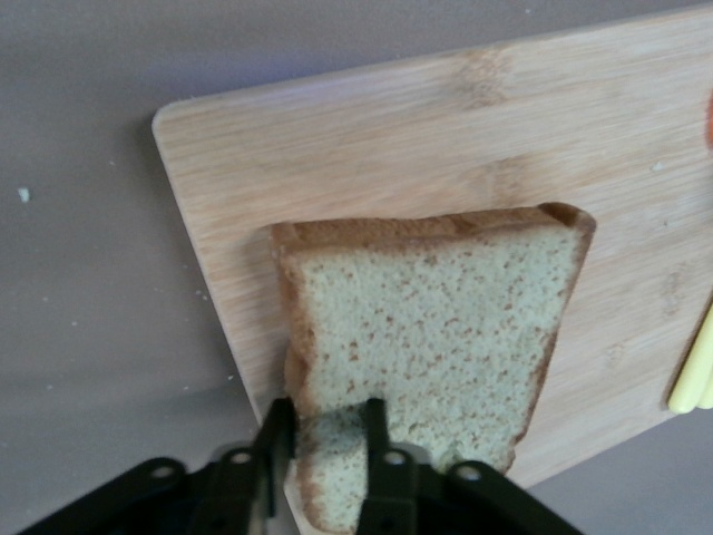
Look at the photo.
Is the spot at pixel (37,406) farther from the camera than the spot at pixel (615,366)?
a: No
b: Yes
a
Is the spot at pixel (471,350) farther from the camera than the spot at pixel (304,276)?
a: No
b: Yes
b
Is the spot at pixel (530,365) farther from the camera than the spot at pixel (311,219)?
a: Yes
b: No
a
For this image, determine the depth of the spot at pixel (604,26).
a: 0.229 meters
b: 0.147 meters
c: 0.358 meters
b
